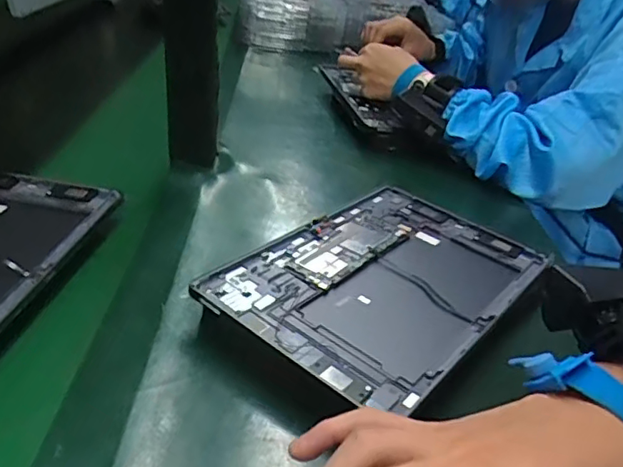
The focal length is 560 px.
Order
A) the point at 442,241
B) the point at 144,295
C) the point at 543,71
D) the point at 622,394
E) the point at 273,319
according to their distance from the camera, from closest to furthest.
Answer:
1. the point at 622,394
2. the point at 273,319
3. the point at 144,295
4. the point at 442,241
5. the point at 543,71

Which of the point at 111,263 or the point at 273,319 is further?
the point at 111,263

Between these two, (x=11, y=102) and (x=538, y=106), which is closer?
(x=538, y=106)

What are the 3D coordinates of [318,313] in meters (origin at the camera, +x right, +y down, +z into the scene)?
(0.005, 0.054, 0.373)

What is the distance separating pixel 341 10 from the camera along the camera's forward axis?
83.2 cm

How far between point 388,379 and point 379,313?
0.06 meters

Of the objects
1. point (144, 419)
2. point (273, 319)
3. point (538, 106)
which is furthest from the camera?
point (538, 106)

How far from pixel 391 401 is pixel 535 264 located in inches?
8.10

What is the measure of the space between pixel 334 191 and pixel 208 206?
0.469 ft

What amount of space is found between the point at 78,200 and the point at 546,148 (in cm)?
43.5

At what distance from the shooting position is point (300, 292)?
0.39 metres

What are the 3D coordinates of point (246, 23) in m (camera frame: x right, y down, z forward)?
(-0.105, -0.336, 0.894)

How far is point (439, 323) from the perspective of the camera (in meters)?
0.39

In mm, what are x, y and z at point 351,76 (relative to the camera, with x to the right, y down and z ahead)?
(50, -199, 705)

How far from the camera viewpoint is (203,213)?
0.50m

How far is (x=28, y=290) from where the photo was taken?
14.17 inches

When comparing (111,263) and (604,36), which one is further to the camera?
(604,36)

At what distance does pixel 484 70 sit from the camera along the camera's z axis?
0.75 m

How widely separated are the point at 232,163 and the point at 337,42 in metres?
0.35

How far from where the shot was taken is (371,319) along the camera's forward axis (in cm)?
37.8

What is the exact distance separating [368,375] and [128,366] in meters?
0.15

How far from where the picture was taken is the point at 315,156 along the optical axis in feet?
2.05

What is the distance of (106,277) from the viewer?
409 millimetres
